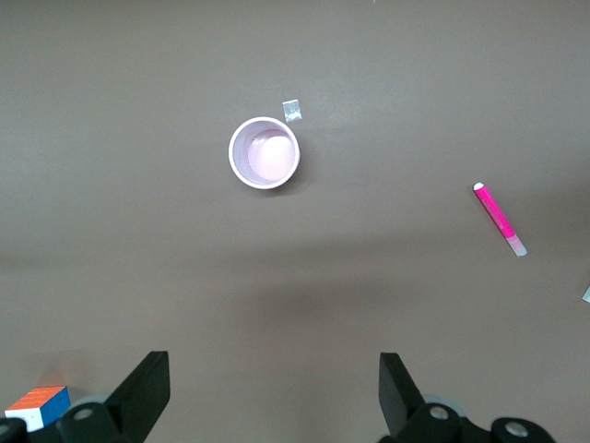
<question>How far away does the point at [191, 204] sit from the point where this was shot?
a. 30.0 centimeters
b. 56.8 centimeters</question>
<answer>b</answer>
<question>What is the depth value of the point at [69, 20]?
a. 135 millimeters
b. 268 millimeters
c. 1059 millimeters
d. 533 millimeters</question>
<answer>d</answer>
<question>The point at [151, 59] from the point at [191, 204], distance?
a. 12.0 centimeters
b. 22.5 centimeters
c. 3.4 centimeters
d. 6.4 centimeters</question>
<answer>b</answer>
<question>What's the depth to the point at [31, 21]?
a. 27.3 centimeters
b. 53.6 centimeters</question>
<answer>b</answer>
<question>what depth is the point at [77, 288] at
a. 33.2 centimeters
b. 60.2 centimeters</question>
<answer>b</answer>
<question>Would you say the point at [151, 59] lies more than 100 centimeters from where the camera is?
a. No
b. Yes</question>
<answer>a</answer>
